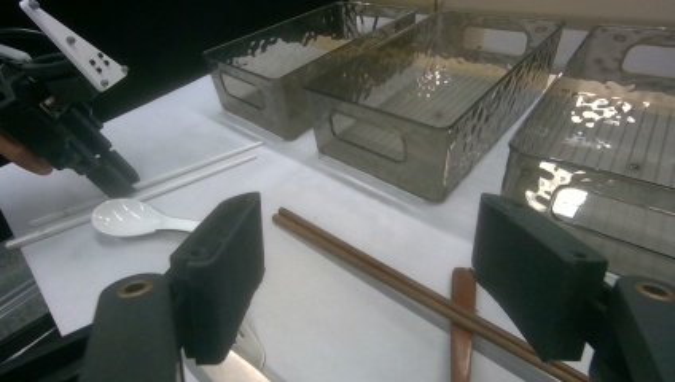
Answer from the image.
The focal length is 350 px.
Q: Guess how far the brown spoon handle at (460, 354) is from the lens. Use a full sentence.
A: From the lens, the brown spoon handle at (460, 354) is about 196 mm away.
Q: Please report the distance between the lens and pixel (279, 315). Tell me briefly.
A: The depth at pixel (279, 315) is 239 mm.
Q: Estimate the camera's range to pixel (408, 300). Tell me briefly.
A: The depth of pixel (408, 300) is 235 mm.
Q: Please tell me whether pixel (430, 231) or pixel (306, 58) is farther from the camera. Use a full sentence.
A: In this photo, of pixel (430, 231) and pixel (306, 58), the more distant one is pixel (306, 58).
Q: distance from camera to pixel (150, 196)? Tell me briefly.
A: In camera coordinates, pixel (150, 196) has a depth of 358 mm.
